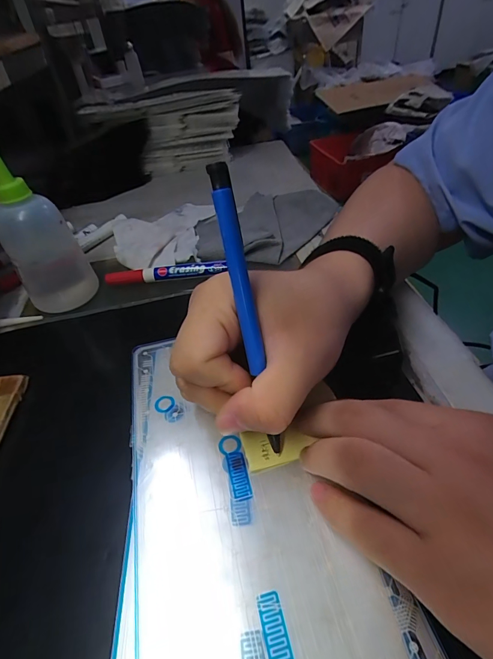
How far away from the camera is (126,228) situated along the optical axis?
44.3cm

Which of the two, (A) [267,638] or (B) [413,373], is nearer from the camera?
(A) [267,638]

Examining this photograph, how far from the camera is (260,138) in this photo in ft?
2.476

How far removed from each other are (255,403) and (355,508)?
0.057 metres

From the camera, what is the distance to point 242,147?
0.697 meters

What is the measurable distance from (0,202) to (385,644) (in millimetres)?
378

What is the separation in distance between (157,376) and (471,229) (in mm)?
284

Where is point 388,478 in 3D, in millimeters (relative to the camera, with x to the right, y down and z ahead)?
(52, 55, 128)

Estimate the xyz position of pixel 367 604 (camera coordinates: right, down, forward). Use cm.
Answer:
(4.7, 10.7, 13.7)

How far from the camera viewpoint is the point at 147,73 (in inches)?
68.91

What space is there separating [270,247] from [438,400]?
230 mm

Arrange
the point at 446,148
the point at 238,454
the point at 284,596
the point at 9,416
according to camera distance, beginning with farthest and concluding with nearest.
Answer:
the point at 446,148 → the point at 9,416 → the point at 238,454 → the point at 284,596

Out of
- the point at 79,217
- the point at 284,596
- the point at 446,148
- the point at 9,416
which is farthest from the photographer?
the point at 79,217

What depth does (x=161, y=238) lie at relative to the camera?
442mm

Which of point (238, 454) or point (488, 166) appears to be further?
point (488, 166)

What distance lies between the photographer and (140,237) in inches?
17.15

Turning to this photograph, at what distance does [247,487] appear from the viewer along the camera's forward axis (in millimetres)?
173

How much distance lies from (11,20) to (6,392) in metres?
0.635

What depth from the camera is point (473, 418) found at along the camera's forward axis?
0.140 m

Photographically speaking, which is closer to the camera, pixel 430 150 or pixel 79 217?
pixel 430 150

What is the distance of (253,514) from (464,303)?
0.559 meters

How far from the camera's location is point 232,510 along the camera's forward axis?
0.545ft

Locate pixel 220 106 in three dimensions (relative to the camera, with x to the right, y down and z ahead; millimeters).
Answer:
(-44, -368, 571)
